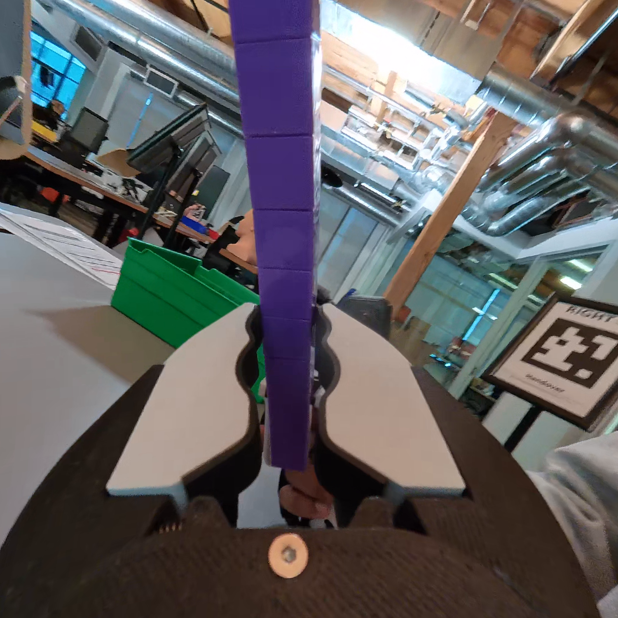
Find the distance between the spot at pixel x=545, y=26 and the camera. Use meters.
Approx. 2.77 m.

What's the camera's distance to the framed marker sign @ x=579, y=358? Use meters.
Approx. 0.78 m.

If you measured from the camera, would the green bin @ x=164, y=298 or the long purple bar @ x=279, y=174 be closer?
The long purple bar.

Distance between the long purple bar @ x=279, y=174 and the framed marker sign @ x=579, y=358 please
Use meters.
Approx. 0.93 m.

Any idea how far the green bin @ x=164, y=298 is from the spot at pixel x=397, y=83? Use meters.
Approx. 4.42 m.

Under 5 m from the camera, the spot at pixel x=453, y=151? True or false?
True.

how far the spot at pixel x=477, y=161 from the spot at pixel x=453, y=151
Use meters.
Approx. 1.38 m.

